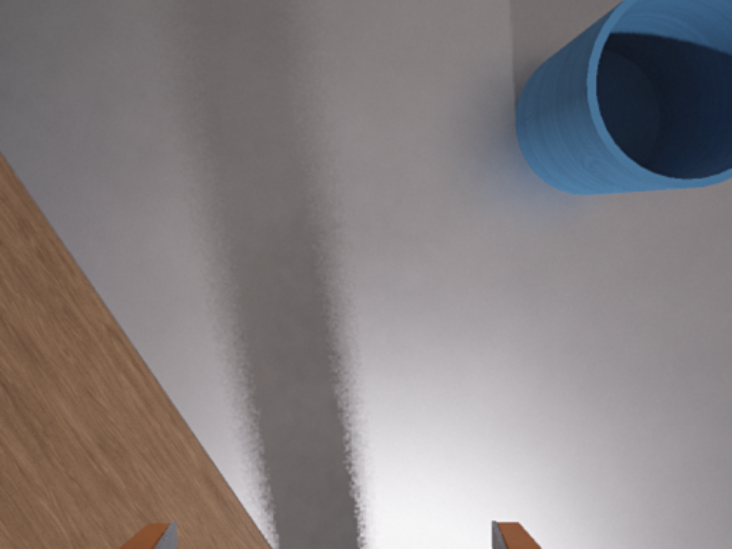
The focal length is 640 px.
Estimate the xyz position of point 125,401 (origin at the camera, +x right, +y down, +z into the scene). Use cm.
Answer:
(-43.5, 22.8, 115.4)

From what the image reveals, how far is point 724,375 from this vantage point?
12.70 inches

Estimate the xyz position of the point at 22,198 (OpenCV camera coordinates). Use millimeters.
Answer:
(-599, -133, 1114)

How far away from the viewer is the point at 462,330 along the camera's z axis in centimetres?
31.7

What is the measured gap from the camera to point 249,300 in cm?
31.3

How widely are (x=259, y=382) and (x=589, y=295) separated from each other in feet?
0.556

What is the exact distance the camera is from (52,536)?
117.5cm

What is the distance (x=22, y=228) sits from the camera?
3.672 feet

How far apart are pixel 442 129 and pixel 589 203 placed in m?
0.081

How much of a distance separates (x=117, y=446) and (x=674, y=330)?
1075mm

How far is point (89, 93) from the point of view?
0.302 meters

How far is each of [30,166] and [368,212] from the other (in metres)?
0.162

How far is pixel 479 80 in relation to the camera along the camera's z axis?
0.306 m

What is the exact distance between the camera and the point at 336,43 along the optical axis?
302mm
